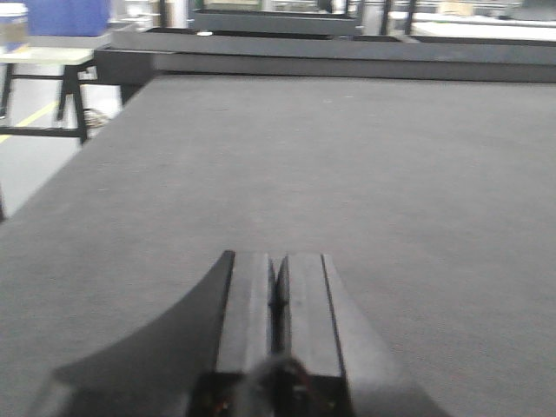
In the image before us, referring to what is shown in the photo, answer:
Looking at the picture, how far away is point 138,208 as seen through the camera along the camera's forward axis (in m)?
0.43

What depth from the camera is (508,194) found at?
481 mm

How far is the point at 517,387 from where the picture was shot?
0.25m

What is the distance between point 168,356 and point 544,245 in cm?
39.0

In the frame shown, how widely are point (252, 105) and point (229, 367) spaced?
723 mm

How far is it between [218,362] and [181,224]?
341 mm

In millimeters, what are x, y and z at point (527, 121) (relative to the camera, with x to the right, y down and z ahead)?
(447, -118, 744)

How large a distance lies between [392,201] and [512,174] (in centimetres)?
19.3

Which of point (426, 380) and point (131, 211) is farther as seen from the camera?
point (131, 211)

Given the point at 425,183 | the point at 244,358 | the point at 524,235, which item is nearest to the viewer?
the point at 244,358

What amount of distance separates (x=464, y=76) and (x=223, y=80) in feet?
1.82

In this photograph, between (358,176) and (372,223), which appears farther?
(358,176)

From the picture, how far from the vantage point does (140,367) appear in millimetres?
67

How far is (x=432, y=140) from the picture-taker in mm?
635

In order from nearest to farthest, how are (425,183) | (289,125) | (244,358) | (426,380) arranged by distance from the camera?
(244,358) → (426,380) → (425,183) → (289,125)

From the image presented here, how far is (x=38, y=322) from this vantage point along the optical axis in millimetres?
284

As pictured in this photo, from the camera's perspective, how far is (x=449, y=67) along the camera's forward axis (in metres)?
0.98

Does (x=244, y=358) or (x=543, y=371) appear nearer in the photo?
(x=244, y=358)

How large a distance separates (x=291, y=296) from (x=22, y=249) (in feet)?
1.11

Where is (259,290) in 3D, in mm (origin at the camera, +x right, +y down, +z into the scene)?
(-2, 23, 97)

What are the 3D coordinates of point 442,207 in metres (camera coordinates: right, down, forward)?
(0.181, 0.018, 0.446)

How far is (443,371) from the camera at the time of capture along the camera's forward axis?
0.861 ft

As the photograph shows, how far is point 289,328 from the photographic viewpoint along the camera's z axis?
0.284 ft
